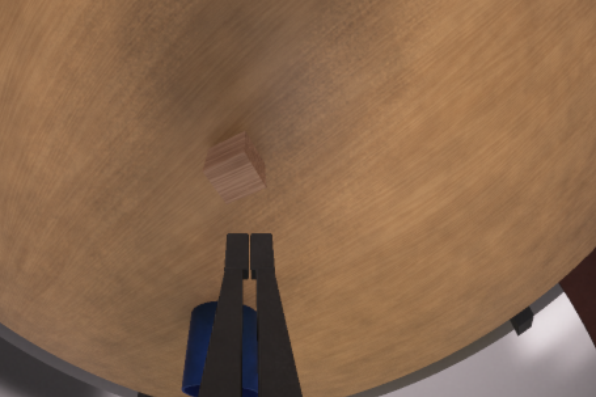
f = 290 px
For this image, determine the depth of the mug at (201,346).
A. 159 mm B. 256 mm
B. 256 mm
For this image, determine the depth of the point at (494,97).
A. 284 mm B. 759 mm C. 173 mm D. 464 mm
C. 173 mm
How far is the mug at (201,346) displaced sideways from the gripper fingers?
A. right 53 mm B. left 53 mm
B. left 53 mm
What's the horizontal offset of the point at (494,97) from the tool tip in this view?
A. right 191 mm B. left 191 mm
A. right 191 mm
